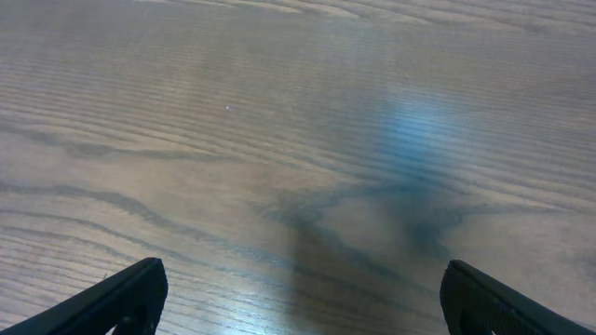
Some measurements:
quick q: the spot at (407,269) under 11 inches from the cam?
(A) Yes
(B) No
(A)

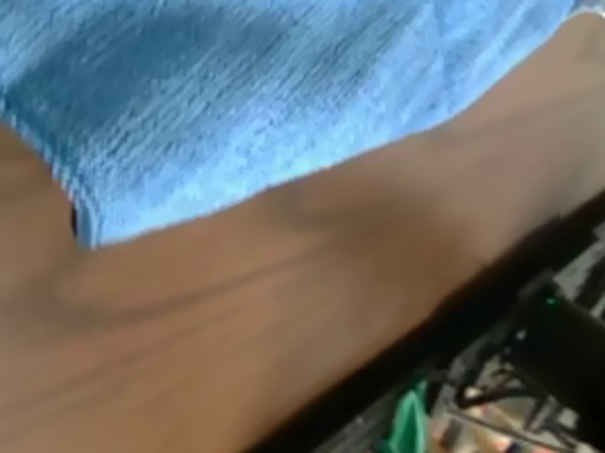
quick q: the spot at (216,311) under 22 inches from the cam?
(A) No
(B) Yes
(B)

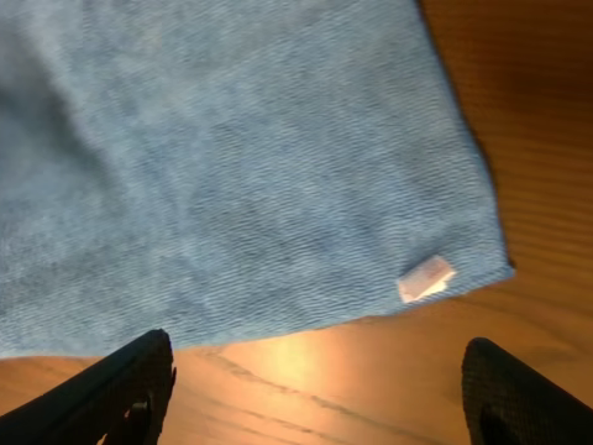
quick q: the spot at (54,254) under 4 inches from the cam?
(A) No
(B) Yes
(A)

